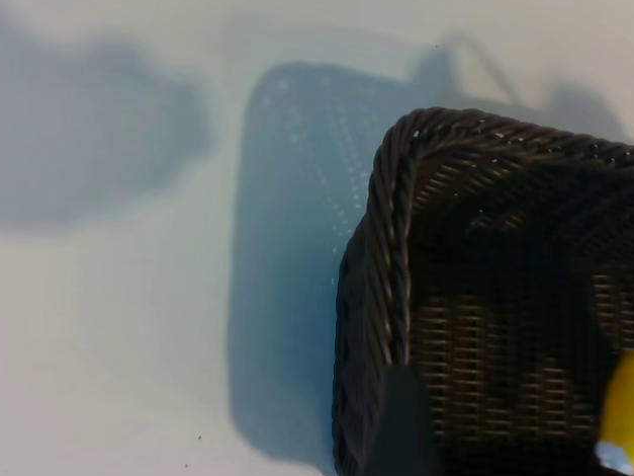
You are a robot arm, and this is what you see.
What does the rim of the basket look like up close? It has a twisted, rope-like braid running along it.
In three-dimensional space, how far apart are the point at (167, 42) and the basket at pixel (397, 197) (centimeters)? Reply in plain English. Looks like 11.0 cm.
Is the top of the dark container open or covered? Open
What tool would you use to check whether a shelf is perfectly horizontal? A spirit level
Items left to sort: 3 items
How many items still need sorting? There are 3 items left to sort.
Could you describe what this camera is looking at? A dark brown woven basket sits on a pale surface, seen from above and cut off by the right side of the picture. Part of something yellow and white shows at the right edge, and soft bluish shadows fall across the surface to the left.
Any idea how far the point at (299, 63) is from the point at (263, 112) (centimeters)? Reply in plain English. It's about 2.9 cm.
